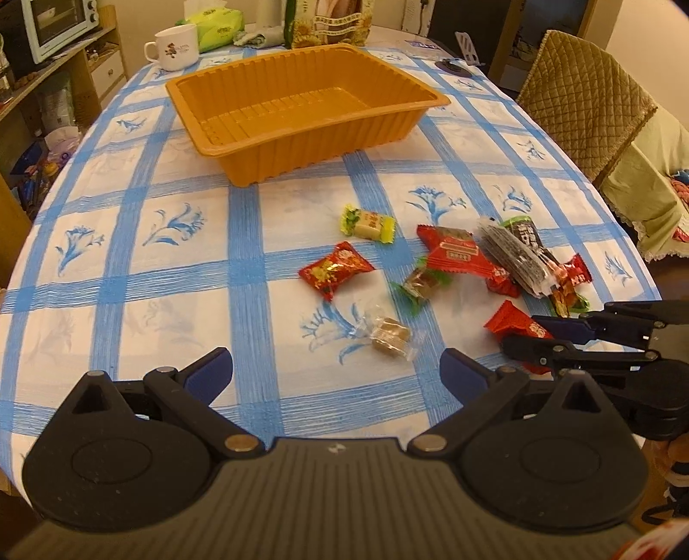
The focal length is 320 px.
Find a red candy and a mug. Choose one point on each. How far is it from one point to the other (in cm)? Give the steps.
Red candy: at (343, 263), depth ≈ 22.8 cm
Mug: at (175, 43), depth ≈ 42.2 cm
Offset in the image plane ≈ 50.9 cm
Depth offset = 42.2 − 22.8 = 19.4 cm
Total distance = √(offset in the image plane² + depth offset²) = √(50.9² + 19.4²) = 54.5 cm
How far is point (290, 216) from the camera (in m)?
0.27
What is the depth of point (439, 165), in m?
0.34
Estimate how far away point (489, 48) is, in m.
0.87
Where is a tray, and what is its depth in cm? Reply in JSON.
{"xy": [271, 115], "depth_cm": 36.9}
